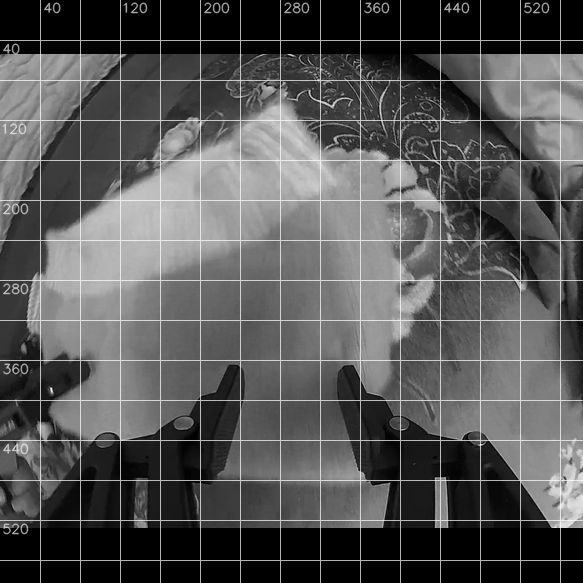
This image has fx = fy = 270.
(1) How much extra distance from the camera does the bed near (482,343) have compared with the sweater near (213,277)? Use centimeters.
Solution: 3.8 centimeters.
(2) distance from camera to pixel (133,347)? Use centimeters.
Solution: Around 16.9 centimeters.
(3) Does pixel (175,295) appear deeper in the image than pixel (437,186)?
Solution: no
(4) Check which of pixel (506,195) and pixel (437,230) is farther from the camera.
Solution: Pixel (437,230) is the farther one.
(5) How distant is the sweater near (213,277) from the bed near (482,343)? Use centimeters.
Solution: I get 22.4 centimeters.
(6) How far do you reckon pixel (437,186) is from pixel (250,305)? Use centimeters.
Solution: Estimated: 21.0 centimeters.
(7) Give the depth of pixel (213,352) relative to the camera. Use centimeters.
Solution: 14.8 centimeters or so.
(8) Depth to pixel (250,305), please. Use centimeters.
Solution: Roughly 14.5 centimeters.
